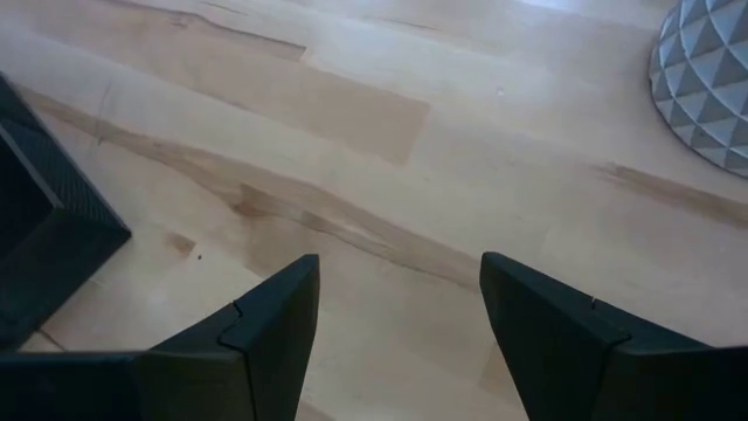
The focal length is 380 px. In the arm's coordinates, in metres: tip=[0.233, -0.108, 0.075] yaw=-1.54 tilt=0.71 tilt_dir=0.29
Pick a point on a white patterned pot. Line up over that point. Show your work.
White patterned pot: pixel (699, 54)
Going straight down, the gripper lands at: (431, 301)
Offset right in the image ≈ 0.125 m
Offset up in the image ≈ 0.100 m
Image right, in the arm's axes = (cos(yaw), sin(yaw)) = (cos(-1.54), sin(-1.54)) = (0.031, -1.000)
Image up, in the arm's axes = (-sin(yaw), cos(yaw)) = (1.000, 0.031)
Move = offset right × image right + offset up × image up = 0.125 × (0.031, -1.000) + 0.100 × (1.000, 0.031) = (0.104, -0.122) m
New position = tip + move = (0.233, -0.108) + (0.104, -0.122) = (0.337, -0.230) m
Distance to move = √(0.104² + (-0.122)²) = 0.160 m
Already lined up (within 0.02 m)? 0.160 ≥ 0.02, so no
